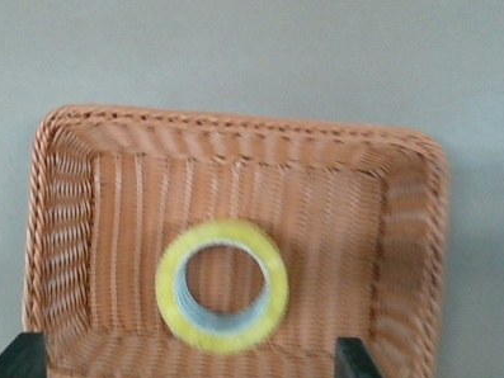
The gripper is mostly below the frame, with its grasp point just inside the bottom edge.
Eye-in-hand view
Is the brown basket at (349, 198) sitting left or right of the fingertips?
Right
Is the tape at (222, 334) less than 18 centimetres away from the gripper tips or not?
Nope
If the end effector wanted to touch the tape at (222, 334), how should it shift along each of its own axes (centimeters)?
Right: 1.0 centimetres, down: 9.4 centimetres, forward: 25.0 centimetres
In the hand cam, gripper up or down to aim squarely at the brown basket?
Up
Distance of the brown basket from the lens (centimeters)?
45.3 centimetres
